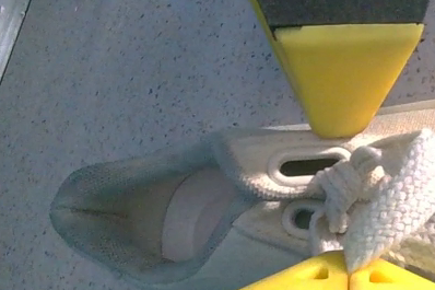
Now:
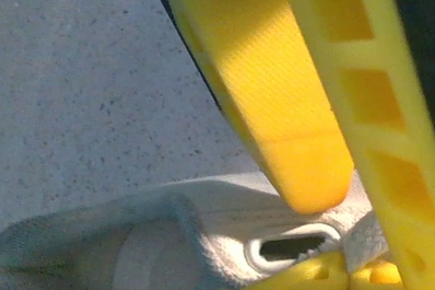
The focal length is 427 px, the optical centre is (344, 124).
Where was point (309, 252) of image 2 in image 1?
[326, 169]
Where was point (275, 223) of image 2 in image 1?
[294, 150]
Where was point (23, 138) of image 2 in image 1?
[84, 124]
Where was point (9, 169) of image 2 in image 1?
[73, 152]
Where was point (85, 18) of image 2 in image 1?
[134, 14]
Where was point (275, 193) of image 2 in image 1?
[295, 128]
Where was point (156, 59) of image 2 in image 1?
[197, 45]
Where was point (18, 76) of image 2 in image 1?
[78, 71]
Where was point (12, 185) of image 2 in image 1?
[76, 166]
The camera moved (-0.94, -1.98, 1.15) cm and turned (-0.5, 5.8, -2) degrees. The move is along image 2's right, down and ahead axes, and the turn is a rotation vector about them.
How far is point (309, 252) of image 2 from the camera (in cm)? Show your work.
In image 1: (326, 169)
Lens distortion: small
Corrected for the turn = (326, 169) rotated by (0.5, -5.8, 2) degrees = (281, 164)
Parallax in y = 164 - 252 = -88 px
Pixels from centre = 164 - 124 = 40 px
Depth = (focal length * move down - pixels from centre * move ahead) / parallax = (427 * (-1.98) - 40 * 1.15) / (-88) = (-845.46 - 46) / (-88) = -891.46 / (-88) = 10.1 cm
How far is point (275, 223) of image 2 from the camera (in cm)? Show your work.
In image 1: (294, 150)
Lens distortion: small
Corrected for the turn = (294, 150) rotated by (0.5, -5.8, 2) degrees = (249, 144)
Parallax in y = 144 - 223 = -79 px
Pixels from centre = 144 - 124 = 20 px
Depth = (focal length * move down - pixels from centre * move ahead) / parallax = (427 * (-1.98) - 20 * 1.15) / (-79) = (-845.46 - 23) / (-79) = -868.46 / (-79) = 11.0 cm
